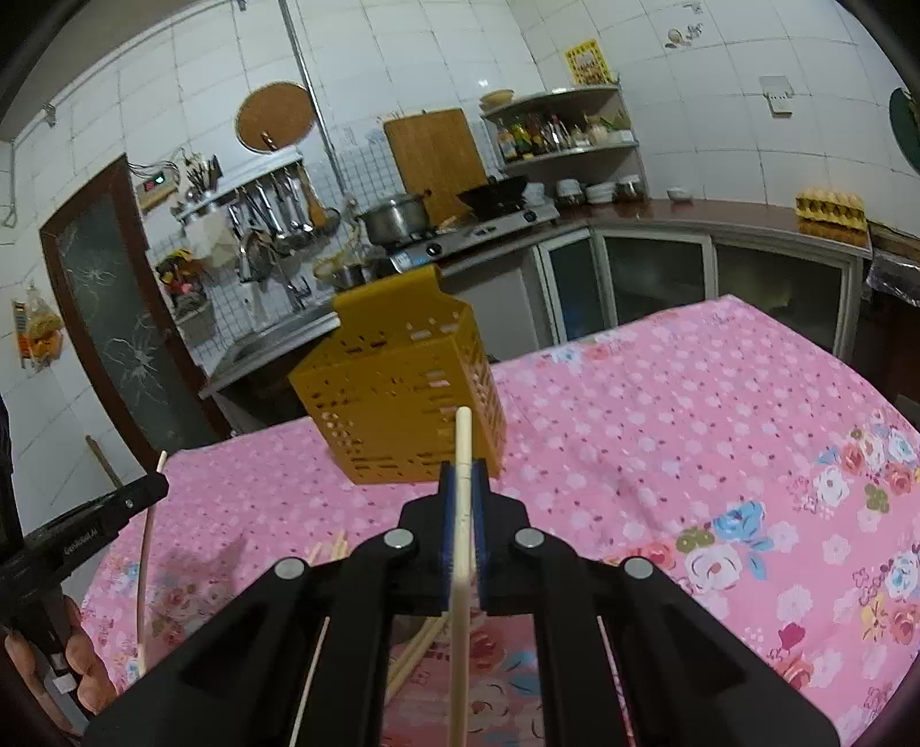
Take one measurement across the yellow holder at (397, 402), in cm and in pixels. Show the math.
True span: about 18.4 cm
Edges: (362, 286), (423, 482)
Span in pixels = sqrt((423 - 362)^2 + (482 - 286)^2) = 205 px
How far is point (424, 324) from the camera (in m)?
0.310
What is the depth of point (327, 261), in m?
1.365
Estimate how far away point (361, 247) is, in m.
1.447
